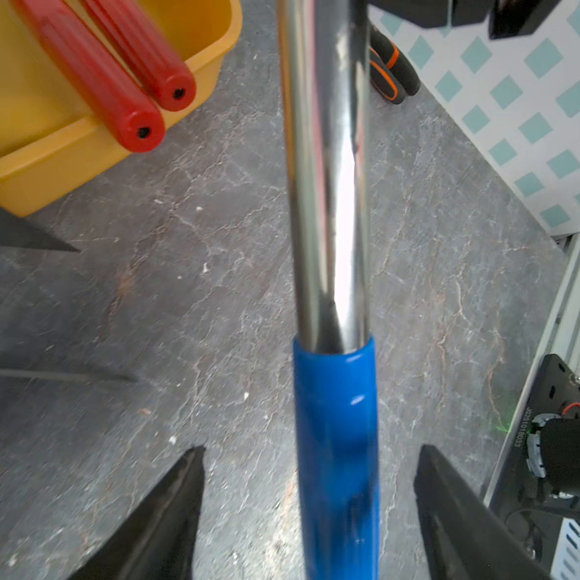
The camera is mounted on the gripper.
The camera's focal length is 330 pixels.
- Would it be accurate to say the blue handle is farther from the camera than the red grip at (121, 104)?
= no
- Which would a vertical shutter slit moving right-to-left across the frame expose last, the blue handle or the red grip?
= the red grip
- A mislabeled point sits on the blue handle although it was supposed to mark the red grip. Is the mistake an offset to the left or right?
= right
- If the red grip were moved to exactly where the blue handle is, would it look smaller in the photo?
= no
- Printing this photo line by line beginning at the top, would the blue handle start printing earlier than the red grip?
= no
